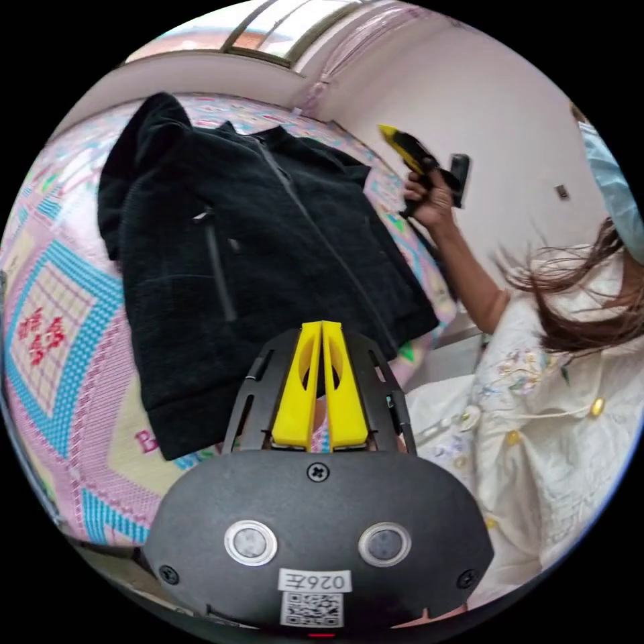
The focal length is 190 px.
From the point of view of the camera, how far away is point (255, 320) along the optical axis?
206 millimetres

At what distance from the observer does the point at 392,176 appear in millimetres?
1106

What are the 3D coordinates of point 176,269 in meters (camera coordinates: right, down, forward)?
(-0.169, -0.066, 0.170)

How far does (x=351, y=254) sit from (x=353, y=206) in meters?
0.18

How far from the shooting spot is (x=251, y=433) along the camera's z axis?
6.1 centimetres

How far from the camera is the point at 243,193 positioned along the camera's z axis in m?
0.25

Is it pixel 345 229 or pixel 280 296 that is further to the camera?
pixel 345 229

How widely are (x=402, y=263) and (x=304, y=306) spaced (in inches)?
12.27

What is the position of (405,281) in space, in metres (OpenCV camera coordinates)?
(0.191, -0.108, 0.414)

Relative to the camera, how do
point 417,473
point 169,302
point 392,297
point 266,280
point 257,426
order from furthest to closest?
1. point 392,297
2. point 266,280
3. point 169,302
4. point 257,426
5. point 417,473

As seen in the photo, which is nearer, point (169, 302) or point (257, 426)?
point (257, 426)

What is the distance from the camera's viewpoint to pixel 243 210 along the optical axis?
24.3 centimetres

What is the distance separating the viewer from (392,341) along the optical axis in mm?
325

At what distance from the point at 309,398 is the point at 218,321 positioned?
0.518 ft

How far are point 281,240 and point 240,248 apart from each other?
67mm

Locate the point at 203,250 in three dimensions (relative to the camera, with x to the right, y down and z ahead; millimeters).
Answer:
(-151, -95, 195)

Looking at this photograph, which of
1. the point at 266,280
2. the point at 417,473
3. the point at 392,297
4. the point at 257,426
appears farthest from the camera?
the point at 392,297

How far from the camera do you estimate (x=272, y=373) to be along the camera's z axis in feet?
0.28

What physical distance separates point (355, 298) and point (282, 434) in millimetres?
267

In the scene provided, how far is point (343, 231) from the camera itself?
0.36m

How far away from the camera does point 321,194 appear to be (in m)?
0.38

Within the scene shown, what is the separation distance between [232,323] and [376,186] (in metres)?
0.93

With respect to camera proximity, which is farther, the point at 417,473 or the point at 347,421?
the point at 347,421
